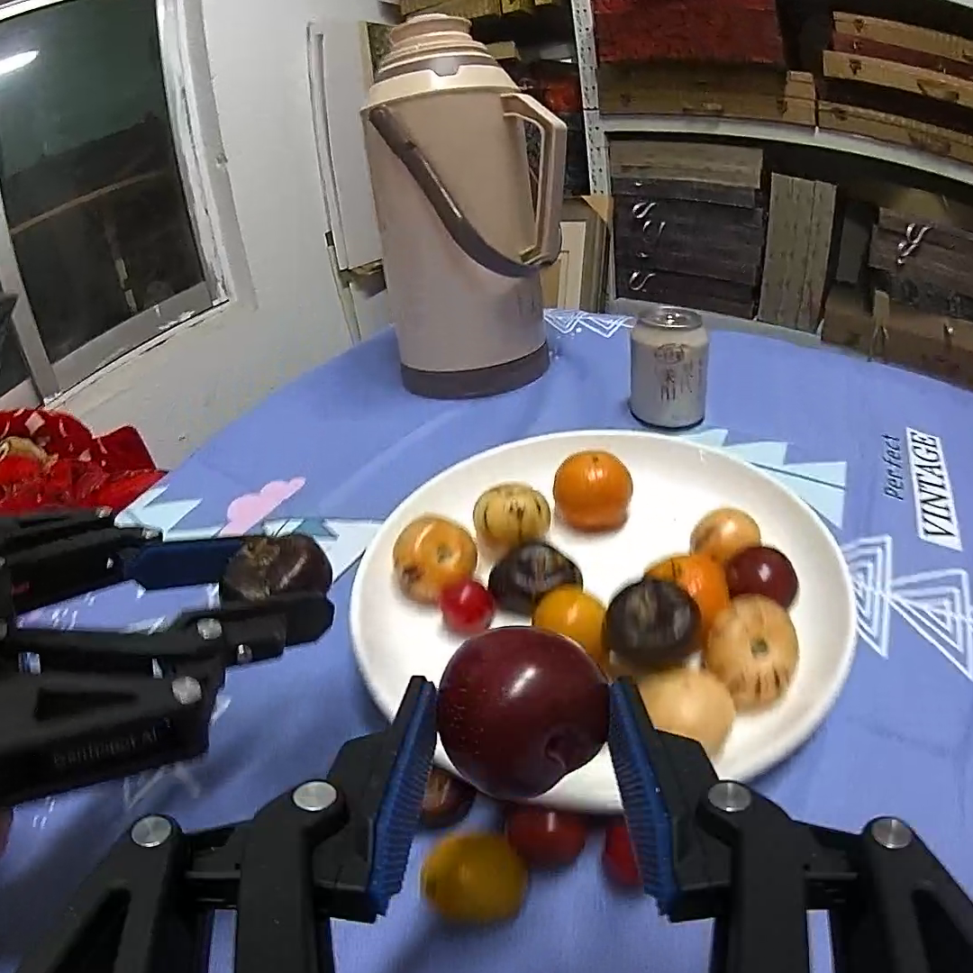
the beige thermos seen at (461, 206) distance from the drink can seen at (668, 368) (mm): 223
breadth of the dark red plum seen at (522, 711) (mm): 38
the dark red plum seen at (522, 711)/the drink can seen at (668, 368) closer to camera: dark red plum
